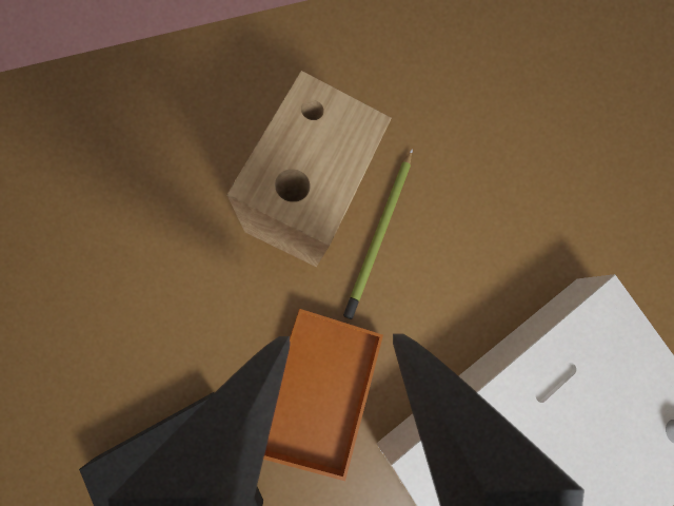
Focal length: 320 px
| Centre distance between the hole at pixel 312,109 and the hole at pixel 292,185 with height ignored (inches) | 2 |
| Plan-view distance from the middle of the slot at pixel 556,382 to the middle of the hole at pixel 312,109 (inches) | 9 |
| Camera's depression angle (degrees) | 76 |
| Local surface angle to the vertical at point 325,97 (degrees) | 90 |
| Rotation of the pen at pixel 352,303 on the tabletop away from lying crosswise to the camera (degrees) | 68 |
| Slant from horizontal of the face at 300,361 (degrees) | 0 |
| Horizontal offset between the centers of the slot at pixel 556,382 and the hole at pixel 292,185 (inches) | 8 |
